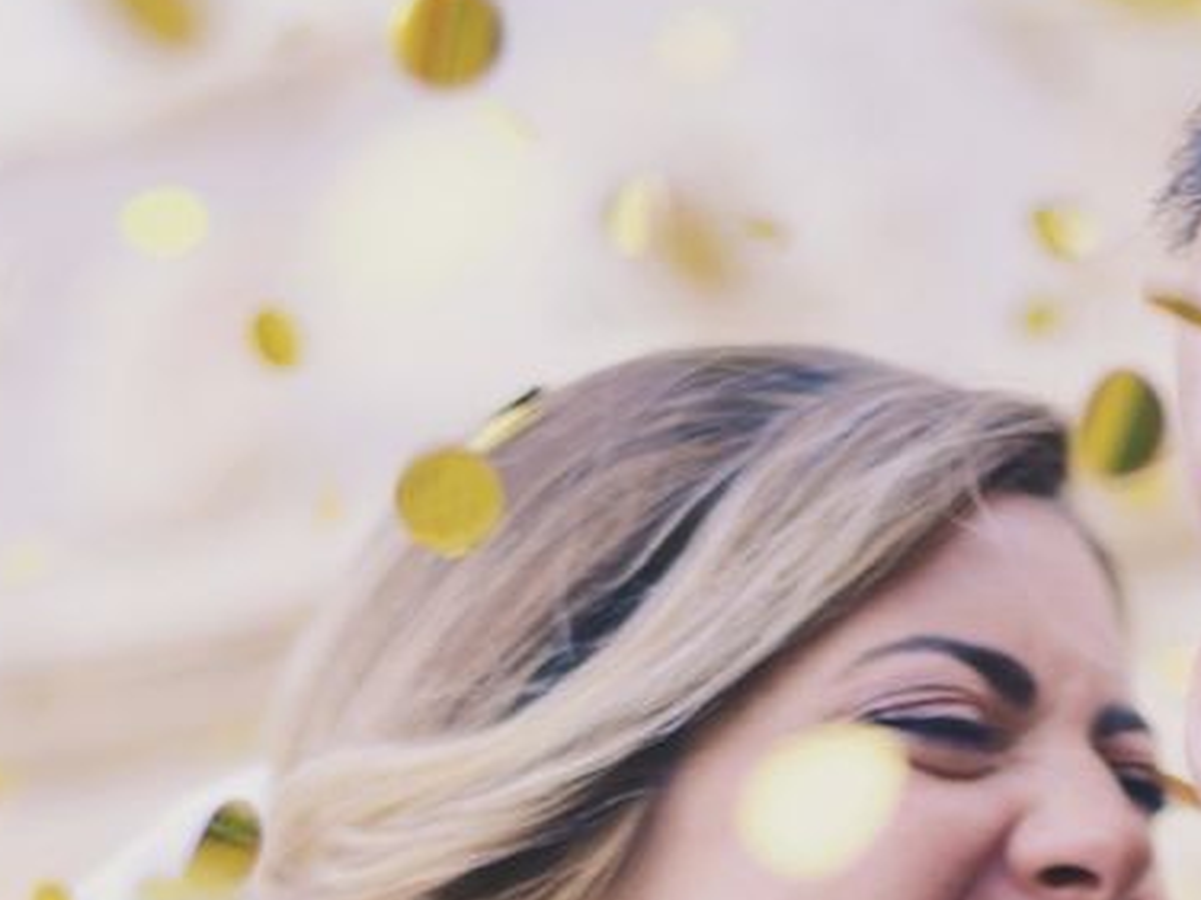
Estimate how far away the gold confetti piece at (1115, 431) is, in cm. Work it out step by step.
Edges: (1120, 368), (1120, 481)
Real span ≈ 6.0 cm
Span in the image = 481 − 368 = 113 px
Focal length ≈ 3170 px
Distance from the camera = focal length × real span ÷ span in the image = 3170 × 6.0 ÷ 113 = 168.3 cm
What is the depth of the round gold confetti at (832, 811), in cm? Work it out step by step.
Edges: (740, 797), (905, 797)
Real span ≈ 8.2 cm
Span in the image = 905 − 740 = 165 px
Distance from the camera = focal length × real span ÷ span in the image = 3170 × 8.2 ÷ 165 = 157.5 cm
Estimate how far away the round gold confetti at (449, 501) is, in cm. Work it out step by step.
Edges: (449, 444), (449, 557)
Real span ≈ 6.0 cm
Span in the image = 557 − 444 = 113 px
Distance from the camera = focal length × real span ÷ span in the image = 3170 × 6.0 ÷ 113 = 168.3 cm
